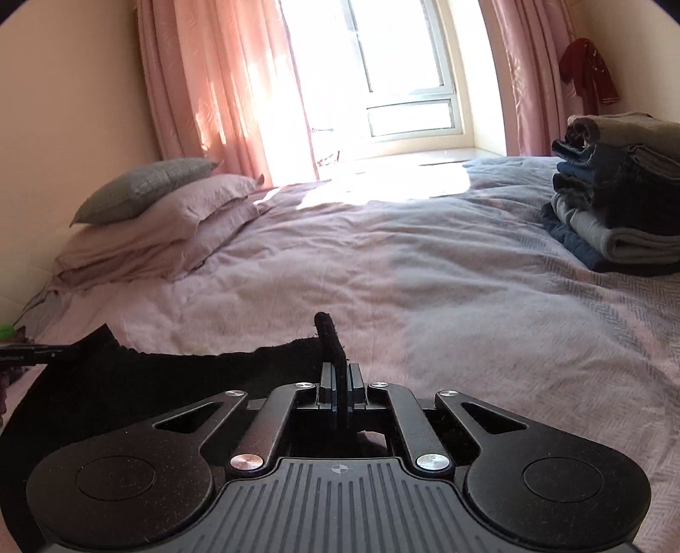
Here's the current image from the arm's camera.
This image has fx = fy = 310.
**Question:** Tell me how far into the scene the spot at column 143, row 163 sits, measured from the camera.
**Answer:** 1.57 m

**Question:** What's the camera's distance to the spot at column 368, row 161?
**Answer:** 2.10 m

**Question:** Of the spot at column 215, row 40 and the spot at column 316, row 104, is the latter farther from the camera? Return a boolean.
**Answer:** True

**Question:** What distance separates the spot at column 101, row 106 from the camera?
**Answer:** 1.19 m

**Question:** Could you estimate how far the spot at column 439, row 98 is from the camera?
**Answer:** 1.98 m

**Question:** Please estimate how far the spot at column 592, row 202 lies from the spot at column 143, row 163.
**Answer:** 2.09 m

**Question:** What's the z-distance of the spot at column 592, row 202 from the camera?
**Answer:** 0.34 m

